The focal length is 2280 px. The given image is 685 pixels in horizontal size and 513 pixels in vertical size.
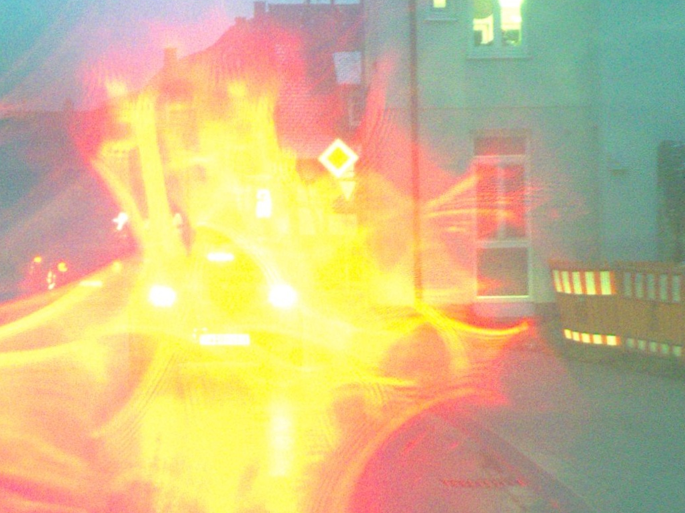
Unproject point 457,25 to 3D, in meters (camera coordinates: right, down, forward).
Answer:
(1.77, -3.53, 35.06)

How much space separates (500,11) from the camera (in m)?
35.2

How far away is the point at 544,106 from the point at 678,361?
478 inches

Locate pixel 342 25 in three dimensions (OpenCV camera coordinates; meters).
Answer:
(0.00, -4.50, 44.76)

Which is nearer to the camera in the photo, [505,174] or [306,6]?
[505,174]

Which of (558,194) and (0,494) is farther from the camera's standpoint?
(558,194)

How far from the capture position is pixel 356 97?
44989 millimetres

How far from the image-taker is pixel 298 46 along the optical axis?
1767 inches

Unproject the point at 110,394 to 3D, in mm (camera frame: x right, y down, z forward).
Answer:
(-2324, 1373, 23008)

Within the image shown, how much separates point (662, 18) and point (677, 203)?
279 centimetres

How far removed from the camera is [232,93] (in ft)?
147

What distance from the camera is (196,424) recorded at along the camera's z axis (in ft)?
75.5

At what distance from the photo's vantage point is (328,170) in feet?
148

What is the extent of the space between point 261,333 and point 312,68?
22.3 meters

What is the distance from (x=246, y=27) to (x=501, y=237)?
1133cm

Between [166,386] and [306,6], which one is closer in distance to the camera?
[166,386]

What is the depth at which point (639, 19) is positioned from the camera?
113 ft

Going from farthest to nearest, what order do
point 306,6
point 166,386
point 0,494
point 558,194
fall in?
point 306,6
point 558,194
point 166,386
point 0,494

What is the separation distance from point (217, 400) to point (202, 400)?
15 centimetres

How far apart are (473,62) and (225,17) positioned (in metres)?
10.7

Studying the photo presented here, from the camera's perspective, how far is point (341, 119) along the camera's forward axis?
45.0 m

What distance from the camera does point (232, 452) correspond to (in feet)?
75.4

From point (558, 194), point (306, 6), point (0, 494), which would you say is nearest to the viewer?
point (0, 494)
